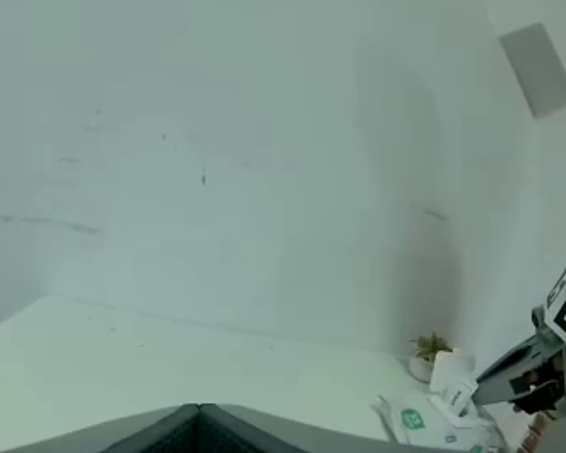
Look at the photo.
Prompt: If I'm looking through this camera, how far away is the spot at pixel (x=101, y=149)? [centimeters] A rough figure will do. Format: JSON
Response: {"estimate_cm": 34}

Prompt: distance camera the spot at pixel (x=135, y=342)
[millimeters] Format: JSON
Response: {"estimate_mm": 289}

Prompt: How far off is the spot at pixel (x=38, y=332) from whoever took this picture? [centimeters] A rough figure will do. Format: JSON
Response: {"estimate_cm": 22}

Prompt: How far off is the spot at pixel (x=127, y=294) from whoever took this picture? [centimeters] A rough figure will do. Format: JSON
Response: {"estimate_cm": 36}

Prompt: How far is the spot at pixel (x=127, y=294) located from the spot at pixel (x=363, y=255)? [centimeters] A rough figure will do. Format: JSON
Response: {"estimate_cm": 43}

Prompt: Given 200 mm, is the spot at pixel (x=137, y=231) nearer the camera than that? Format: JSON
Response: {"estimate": false}

